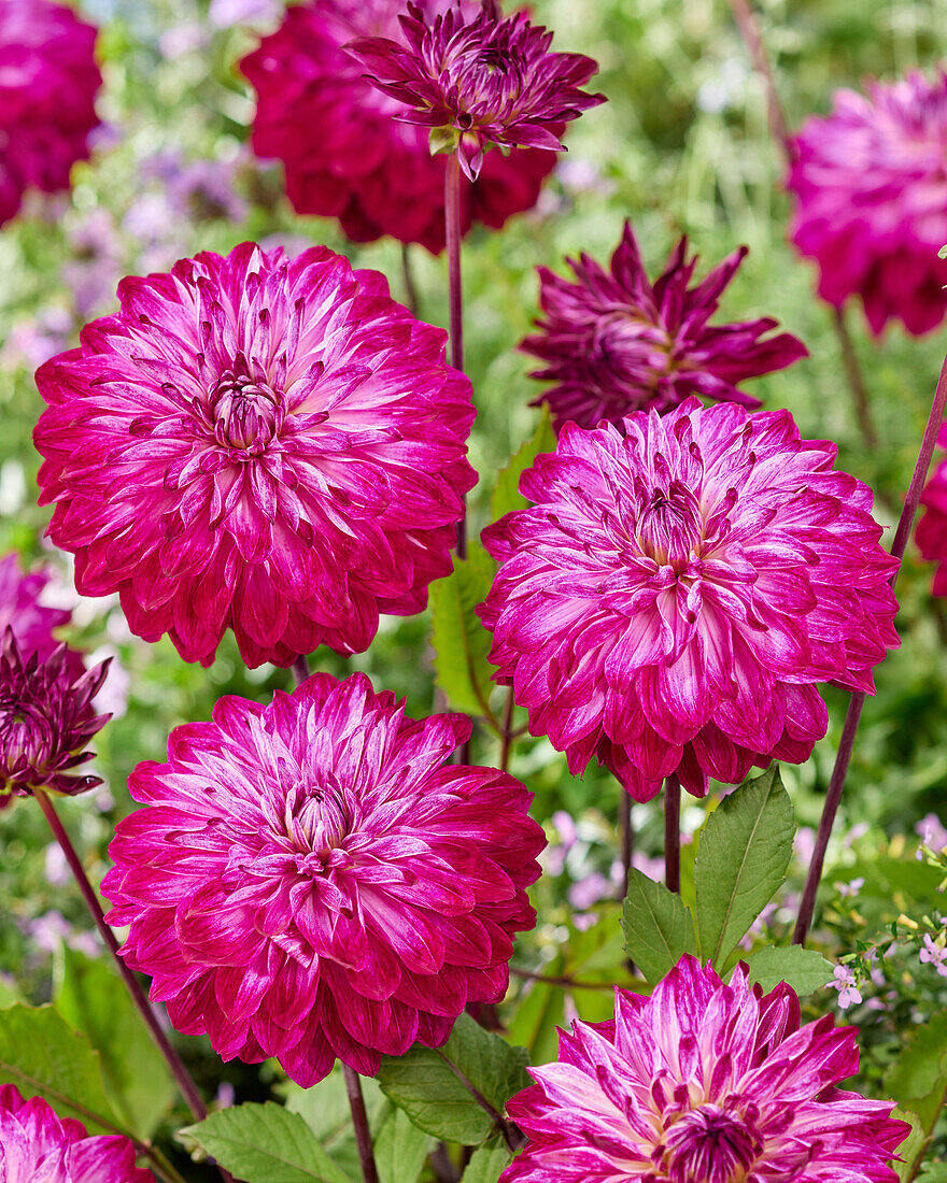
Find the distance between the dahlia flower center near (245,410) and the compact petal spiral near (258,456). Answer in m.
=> 0.014 m
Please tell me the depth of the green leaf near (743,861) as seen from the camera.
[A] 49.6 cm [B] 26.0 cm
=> A
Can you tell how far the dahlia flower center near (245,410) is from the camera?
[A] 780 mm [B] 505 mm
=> B
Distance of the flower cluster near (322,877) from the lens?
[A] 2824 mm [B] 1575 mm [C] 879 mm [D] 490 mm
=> D
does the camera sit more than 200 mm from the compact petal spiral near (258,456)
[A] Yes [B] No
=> A
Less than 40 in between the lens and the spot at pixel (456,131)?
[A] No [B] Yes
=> B
